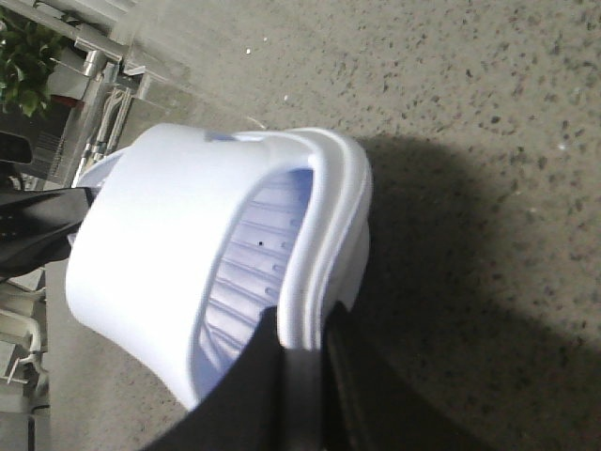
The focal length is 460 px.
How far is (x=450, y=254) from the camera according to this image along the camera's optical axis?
0.148m

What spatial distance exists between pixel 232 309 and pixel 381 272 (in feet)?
0.183

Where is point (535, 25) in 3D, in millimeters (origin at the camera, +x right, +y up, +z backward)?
(74, 61, -149)

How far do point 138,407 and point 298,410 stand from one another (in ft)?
0.897

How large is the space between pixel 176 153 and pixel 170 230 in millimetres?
32

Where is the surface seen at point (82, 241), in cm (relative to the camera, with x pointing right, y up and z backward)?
(-7.5, -0.8, -15.7)

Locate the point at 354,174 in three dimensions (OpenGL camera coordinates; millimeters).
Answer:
(13, 10, -115)

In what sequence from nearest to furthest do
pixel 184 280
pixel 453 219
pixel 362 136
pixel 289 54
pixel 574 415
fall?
pixel 574 415
pixel 184 280
pixel 453 219
pixel 362 136
pixel 289 54

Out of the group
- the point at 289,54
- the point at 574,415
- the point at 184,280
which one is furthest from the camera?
the point at 289,54

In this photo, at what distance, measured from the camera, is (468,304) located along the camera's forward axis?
13.7cm

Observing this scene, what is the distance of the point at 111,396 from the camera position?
37.4 cm

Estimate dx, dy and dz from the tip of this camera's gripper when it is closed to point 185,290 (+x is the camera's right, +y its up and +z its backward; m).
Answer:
(-0.033, 0.011, -0.008)

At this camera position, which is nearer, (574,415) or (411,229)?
(574,415)

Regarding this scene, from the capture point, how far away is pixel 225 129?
0.353 meters

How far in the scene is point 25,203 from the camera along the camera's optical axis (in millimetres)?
299

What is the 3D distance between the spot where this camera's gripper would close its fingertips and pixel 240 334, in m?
0.041

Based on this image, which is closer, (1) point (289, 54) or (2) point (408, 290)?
(2) point (408, 290)

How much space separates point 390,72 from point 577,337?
0.134m

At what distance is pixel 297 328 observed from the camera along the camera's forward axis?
0.316 ft

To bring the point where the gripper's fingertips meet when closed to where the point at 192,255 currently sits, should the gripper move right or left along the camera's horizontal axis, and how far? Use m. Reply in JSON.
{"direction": "left", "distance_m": 0.031}

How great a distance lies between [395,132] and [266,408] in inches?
5.49

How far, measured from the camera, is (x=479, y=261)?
138 mm

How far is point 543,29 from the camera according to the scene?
0.146 metres

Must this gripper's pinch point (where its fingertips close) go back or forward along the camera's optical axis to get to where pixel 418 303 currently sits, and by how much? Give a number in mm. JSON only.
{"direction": "forward", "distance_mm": 35}

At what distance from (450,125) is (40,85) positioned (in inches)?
58.27

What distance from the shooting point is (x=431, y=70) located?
0.182 m
